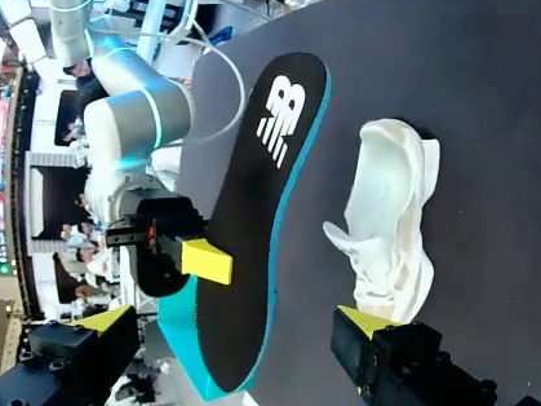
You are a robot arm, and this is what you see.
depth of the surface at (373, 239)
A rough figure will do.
0.2 m
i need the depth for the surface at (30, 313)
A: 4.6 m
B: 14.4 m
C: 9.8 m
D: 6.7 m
A
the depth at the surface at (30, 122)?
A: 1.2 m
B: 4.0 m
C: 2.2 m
B
